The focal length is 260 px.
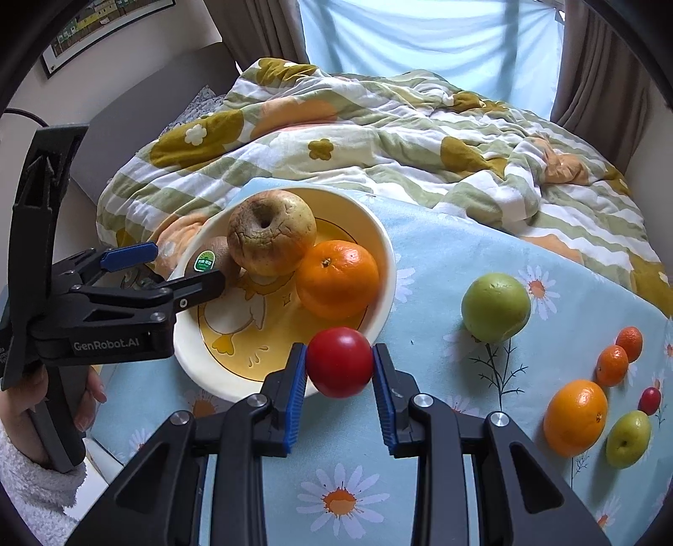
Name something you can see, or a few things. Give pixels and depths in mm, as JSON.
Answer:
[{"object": "red tomato", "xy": [340, 362], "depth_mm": 103}]

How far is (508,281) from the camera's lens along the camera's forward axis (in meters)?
0.147

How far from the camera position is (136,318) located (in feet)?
0.294

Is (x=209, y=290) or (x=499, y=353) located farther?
(x=499, y=353)

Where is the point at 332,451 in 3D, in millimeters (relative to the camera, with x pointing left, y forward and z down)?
(3, 157, 117)

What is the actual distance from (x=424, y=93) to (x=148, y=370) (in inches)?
41.99

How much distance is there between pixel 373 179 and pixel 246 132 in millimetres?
438

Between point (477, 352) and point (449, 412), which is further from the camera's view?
point (477, 352)

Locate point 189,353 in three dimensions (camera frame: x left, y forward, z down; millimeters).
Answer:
(119, 179, 53)

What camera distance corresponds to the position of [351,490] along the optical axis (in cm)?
14.1

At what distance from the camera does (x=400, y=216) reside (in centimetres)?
24.7

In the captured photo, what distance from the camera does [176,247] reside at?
564 mm

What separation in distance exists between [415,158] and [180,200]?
0.639m

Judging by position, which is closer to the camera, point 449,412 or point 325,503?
point 449,412

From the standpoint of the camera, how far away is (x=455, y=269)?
0.210 metres

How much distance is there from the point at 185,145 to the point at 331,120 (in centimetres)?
46.9

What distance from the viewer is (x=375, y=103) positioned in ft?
2.118

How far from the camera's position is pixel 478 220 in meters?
0.376
